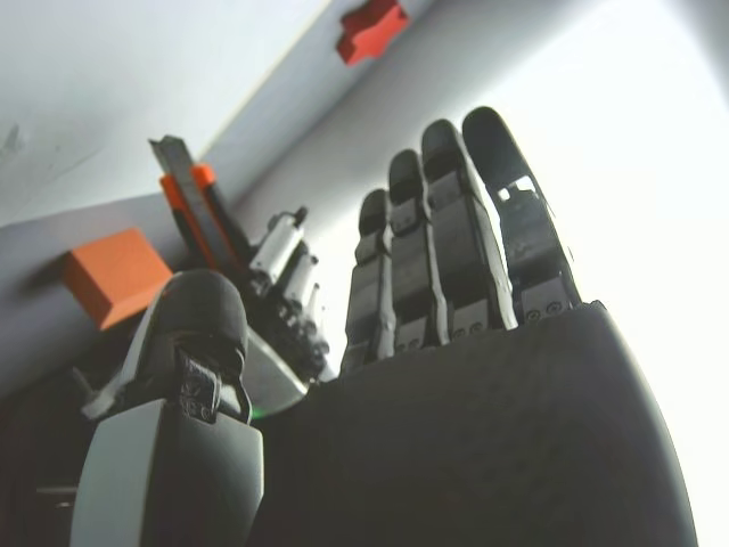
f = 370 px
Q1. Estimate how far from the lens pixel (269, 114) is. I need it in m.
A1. 0.358 meters

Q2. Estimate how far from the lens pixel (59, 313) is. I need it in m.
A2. 0.452 meters

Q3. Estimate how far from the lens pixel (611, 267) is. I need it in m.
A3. 0.451 meters

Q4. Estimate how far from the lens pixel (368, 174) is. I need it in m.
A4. 0.488 meters

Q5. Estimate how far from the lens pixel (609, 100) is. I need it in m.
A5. 0.378 meters

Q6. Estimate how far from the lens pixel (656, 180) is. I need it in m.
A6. 0.397 meters

